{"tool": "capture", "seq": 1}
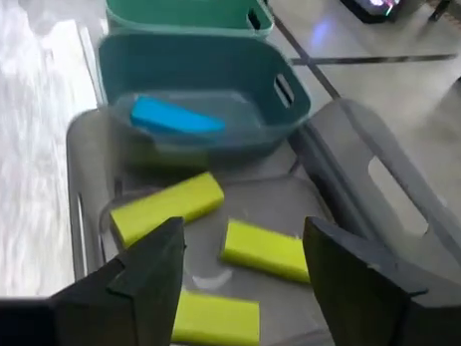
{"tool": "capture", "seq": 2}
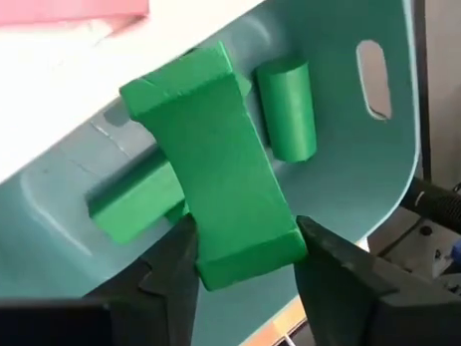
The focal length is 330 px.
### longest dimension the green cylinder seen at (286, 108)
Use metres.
close to 0.067 metres

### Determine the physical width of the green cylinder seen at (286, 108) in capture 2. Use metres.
Best guess: 0.032 metres.

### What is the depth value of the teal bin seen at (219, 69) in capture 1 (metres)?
The teal bin seen at (219, 69) in capture 1 sits about 0.302 metres away.

